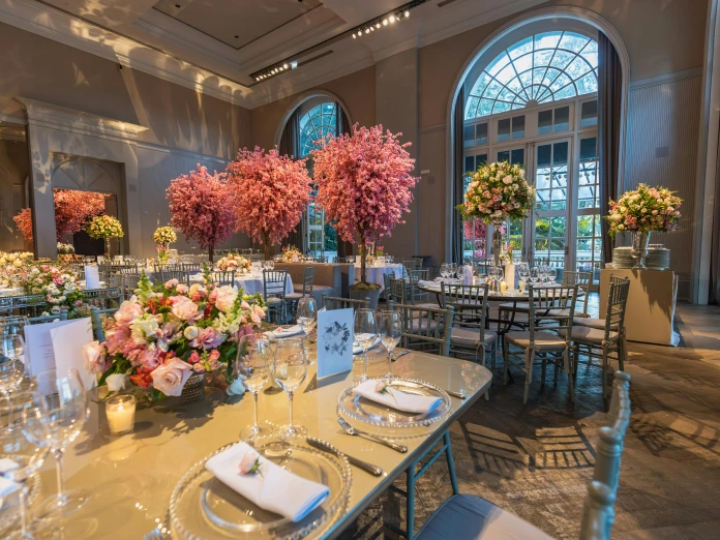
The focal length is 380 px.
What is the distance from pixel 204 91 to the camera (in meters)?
11.8

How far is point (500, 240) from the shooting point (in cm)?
422

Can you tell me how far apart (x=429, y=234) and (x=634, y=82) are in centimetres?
493

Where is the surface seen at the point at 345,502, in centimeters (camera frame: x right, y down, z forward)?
(-3, 43, 70)

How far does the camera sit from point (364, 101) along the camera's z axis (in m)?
10.5

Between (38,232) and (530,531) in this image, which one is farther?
(38,232)

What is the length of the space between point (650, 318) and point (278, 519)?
5303mm

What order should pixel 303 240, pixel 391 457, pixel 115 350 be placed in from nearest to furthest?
1. pixel 391 457
2. pixel 115 350
3. pixel 303 240

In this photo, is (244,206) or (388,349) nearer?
(388,349)

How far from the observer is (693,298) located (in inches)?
272

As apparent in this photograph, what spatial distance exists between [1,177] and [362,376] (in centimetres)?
1046

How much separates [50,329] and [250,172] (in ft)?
17.0

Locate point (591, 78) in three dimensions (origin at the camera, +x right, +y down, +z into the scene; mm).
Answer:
(4833, -4015, 7950)

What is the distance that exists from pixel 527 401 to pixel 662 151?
22.0 ft

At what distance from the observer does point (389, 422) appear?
1003mm

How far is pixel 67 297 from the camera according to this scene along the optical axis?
2.73 m

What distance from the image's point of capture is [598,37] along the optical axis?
7554 millimetres

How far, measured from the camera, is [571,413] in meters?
2.84

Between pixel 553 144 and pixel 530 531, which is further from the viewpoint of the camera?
pixel 553 144

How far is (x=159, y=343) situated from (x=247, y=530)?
1.96 feet

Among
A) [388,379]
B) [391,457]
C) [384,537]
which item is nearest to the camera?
[391,457]

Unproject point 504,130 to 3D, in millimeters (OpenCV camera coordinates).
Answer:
(3444, -3324, 9057)

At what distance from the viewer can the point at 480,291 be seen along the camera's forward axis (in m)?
3.86
